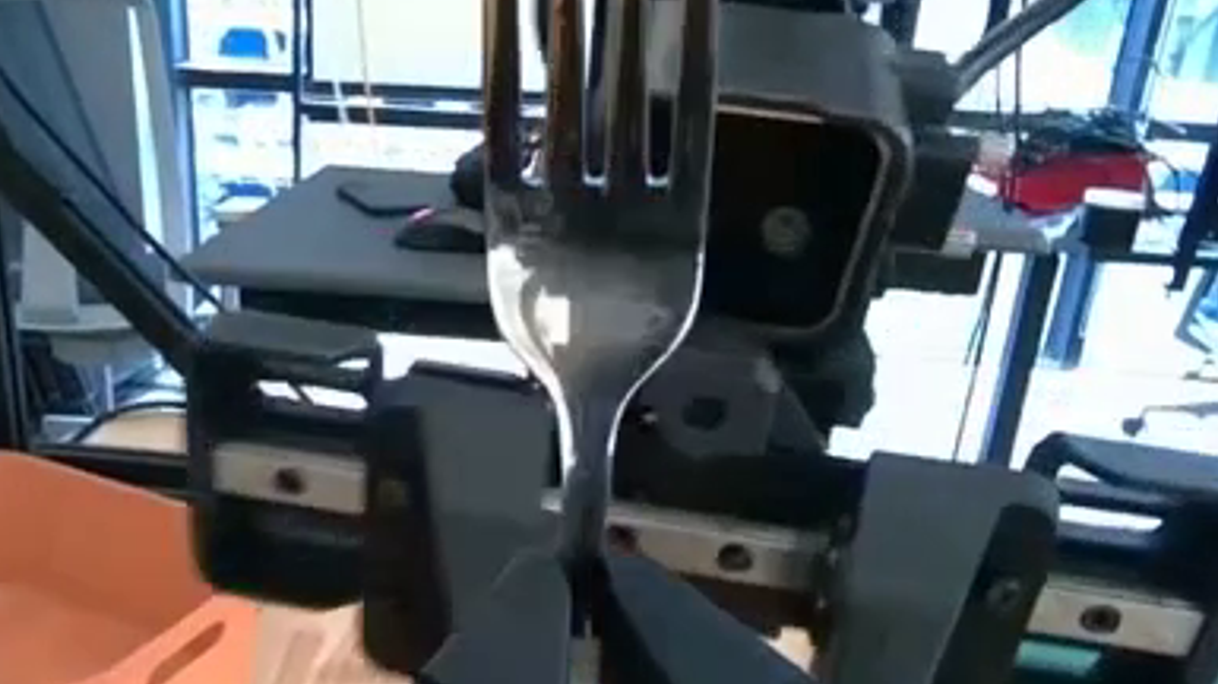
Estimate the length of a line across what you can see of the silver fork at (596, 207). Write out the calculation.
Actual span ~ 2.4 cm
Edge pixels: (488, 207), (707, 207)
Span in pixels = 707 - 488 = 219 px
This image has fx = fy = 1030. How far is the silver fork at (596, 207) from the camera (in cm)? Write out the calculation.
Depth = focal length * actual span / span in pixels = 1030 * 2.4 / 219 = 11.3 cm
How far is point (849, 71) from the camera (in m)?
0.17
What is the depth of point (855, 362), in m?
0.19
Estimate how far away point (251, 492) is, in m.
0.19
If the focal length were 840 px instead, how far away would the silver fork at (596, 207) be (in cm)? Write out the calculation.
Depth = focal length * actual span / span in pixels = 840 * 2.4 / 219 = 9.2 cm
